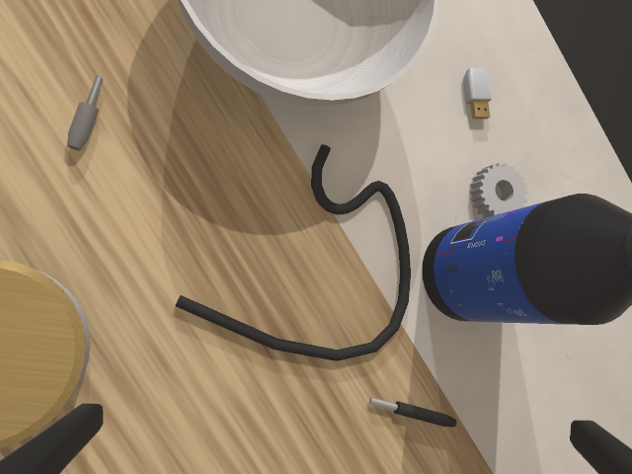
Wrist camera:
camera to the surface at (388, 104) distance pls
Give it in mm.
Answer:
I'd say 357 mm.
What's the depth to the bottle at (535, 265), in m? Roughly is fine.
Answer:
It's roughly 0.25 m from the lens.
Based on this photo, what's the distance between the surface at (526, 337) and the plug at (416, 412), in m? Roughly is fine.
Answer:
About 0.10 m.
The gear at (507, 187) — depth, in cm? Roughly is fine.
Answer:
37 cm from the camera.
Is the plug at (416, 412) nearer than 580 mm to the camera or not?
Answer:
Yes.
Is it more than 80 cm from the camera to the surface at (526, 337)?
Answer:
No.
